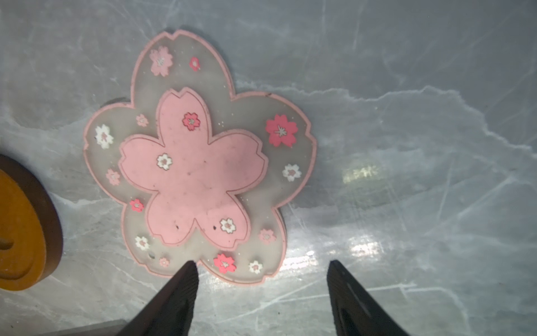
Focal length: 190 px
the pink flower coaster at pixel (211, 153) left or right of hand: left
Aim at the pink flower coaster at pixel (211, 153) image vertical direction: up
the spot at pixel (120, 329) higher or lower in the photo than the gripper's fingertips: lower
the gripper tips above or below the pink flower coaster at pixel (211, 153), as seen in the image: below
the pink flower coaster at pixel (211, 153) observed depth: 11.9 cm
